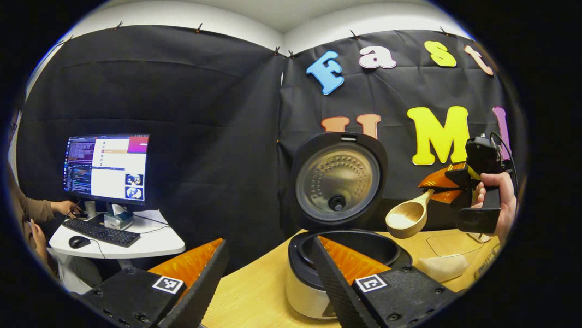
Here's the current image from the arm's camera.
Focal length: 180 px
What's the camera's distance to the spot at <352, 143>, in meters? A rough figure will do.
0.30
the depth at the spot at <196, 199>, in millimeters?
733
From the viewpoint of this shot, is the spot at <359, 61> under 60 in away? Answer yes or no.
Yes
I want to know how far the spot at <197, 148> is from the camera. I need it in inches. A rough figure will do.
29
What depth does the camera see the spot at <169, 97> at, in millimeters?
598
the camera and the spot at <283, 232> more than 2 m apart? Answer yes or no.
No
